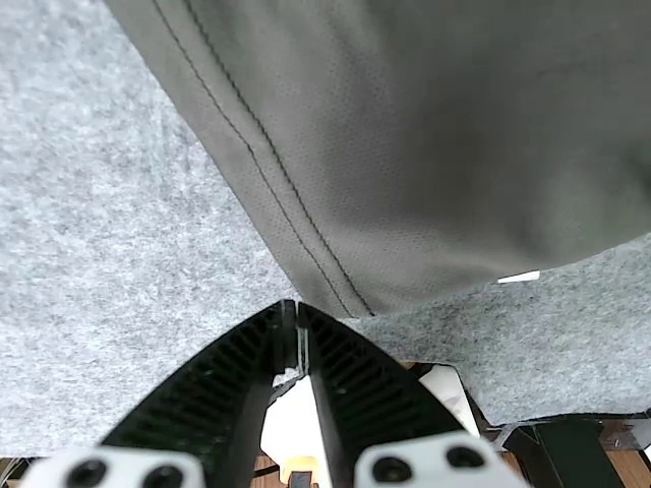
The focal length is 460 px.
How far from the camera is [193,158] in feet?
0.473

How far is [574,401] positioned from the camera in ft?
0.813

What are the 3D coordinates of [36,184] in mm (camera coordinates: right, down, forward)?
(-87, -17, 146)

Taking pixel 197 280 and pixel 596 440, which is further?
pixel 596 440

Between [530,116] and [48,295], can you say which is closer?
[530,116]

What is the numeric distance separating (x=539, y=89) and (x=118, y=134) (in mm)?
120

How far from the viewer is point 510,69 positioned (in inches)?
4.84

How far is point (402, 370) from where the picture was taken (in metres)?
0.099

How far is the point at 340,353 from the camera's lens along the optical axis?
10.7cm

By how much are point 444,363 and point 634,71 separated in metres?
0.139

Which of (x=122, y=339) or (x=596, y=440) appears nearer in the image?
(x=122, y=339)

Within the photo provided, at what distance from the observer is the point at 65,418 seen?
22.6cm

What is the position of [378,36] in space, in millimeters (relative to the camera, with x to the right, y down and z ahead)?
(16, -50, 114)

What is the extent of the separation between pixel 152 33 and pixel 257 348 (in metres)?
0.084

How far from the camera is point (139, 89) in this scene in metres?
0.130

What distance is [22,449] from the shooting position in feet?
0.792

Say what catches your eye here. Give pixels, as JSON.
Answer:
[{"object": "small white tag", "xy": [520, 278]}]

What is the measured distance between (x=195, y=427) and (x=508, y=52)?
0.381 feet
